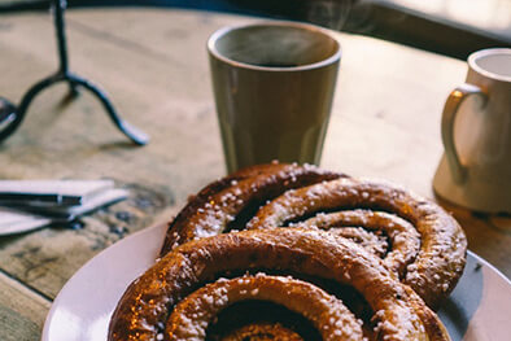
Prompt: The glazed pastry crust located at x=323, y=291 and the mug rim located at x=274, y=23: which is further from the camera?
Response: The mug rim

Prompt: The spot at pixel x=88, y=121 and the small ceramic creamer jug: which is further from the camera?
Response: The spot at pixel x=88, y=121

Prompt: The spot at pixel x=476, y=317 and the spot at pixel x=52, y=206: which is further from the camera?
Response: The spot at pixel x=52, y=206

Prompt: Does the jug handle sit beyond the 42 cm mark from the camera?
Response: Yes

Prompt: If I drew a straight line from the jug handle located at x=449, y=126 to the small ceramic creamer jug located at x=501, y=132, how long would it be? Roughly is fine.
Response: 3 cm

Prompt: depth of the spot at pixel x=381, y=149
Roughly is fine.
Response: 74 cm

